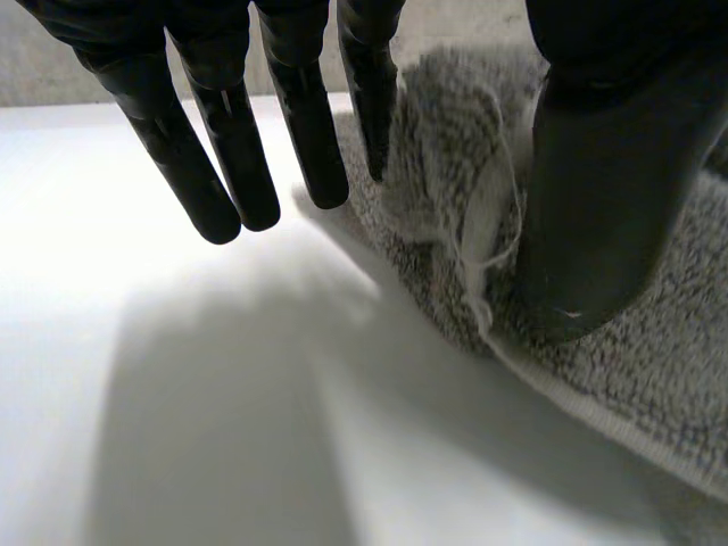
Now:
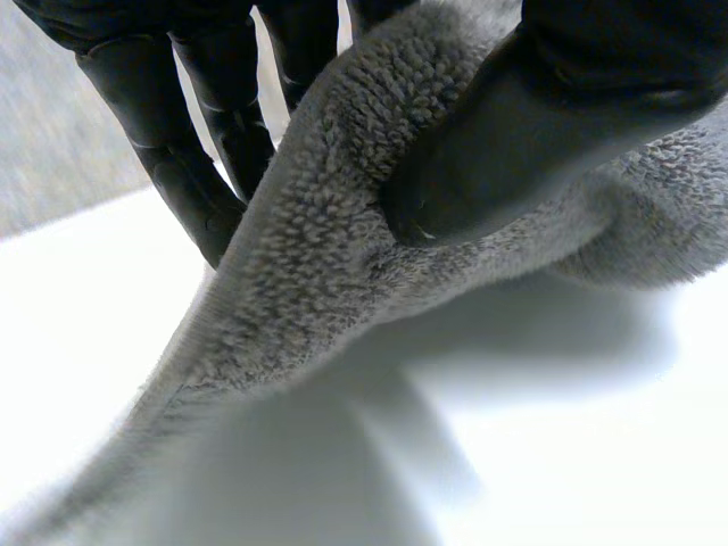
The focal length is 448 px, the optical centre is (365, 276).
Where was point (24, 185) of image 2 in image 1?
[22, 60]
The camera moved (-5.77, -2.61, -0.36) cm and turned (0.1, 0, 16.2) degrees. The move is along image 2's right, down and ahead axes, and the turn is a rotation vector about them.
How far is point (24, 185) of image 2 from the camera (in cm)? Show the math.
In image 1: (22, 60)
Lens distortion: small
With the camera's turn undone = (22, 60) rotated by (-0.1, 0, -16.2) degrees = (-24, 165)
Shift in x = -24 - 24 = -48 px
Pixels from centre = -24 - 365 = -389 px
Depth = (focal length * move right - pixels from centre * move ahead) / shift = (448 * (-5.77) - (-389) * (-0.36)) / (-48) = (-2584.96 - 140.04) / (-48) = -2725 / (-48) = 56.8 cm
